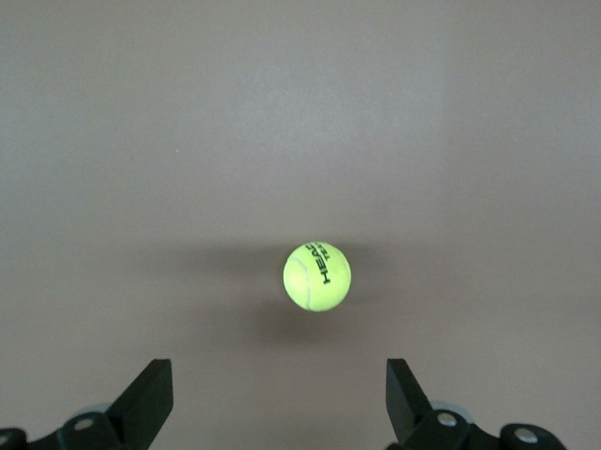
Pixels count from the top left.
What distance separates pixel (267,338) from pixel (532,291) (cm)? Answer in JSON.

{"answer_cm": 29.4}

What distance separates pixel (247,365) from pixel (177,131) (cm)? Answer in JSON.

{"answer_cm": 25.8}

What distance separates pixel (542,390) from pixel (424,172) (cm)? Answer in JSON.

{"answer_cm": 28.4}

